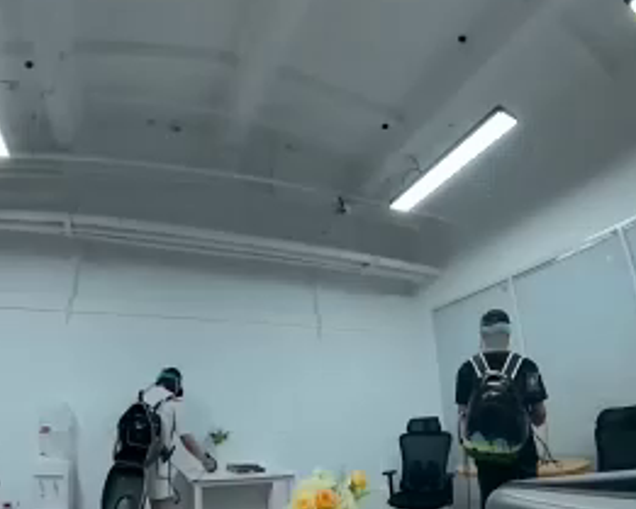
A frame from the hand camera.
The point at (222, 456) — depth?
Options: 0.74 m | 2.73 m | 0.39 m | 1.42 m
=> 2.73 m
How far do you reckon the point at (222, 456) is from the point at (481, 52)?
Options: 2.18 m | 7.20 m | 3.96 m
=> 3.96 m
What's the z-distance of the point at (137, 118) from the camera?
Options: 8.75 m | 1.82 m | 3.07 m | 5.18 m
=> 3.07 m
